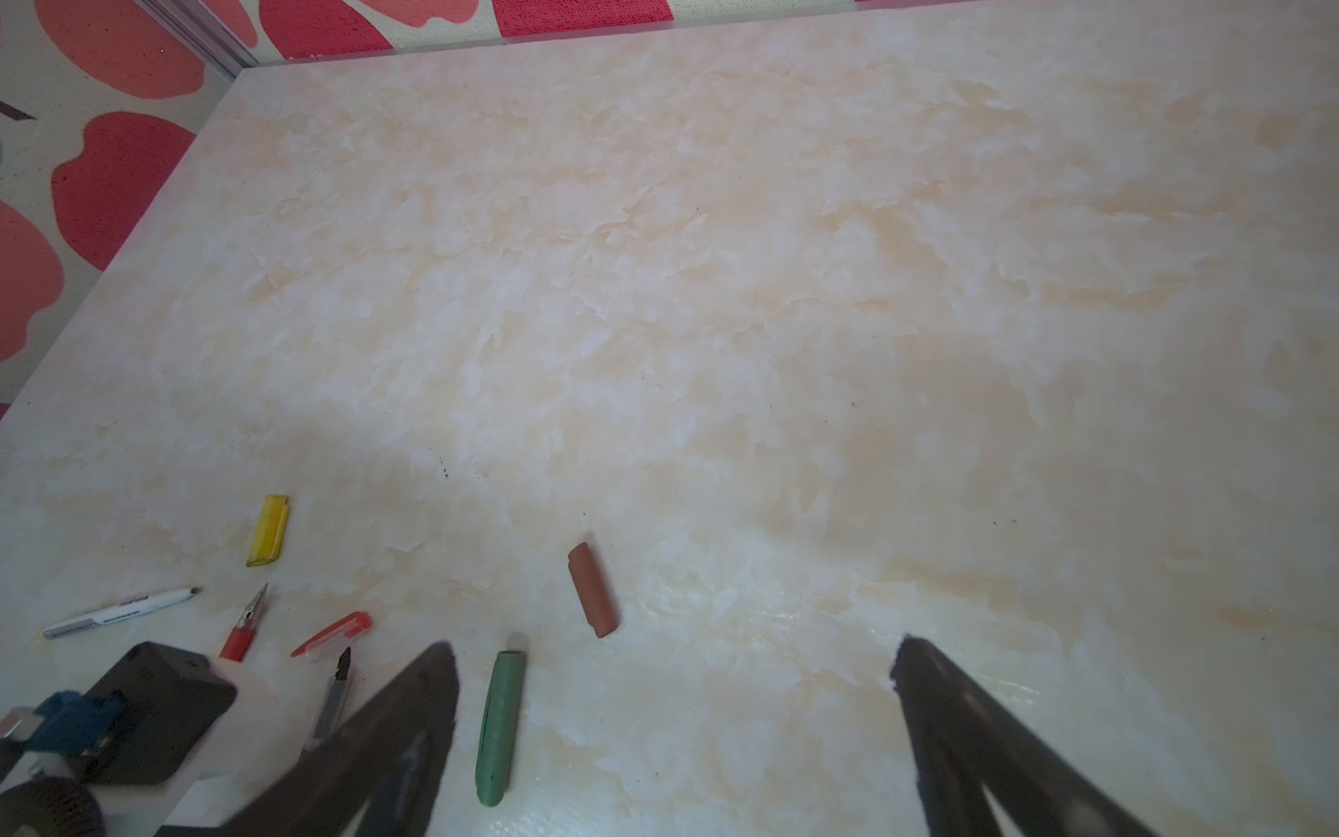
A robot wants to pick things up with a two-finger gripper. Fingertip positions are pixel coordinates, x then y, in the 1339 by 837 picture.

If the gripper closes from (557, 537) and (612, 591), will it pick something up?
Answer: No

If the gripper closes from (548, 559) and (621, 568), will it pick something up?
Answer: No

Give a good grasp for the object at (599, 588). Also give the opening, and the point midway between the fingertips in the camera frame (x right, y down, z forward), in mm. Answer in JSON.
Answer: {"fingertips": [[573, 513], [621, 677]], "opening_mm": 80, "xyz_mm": [-40, 89, 241]}

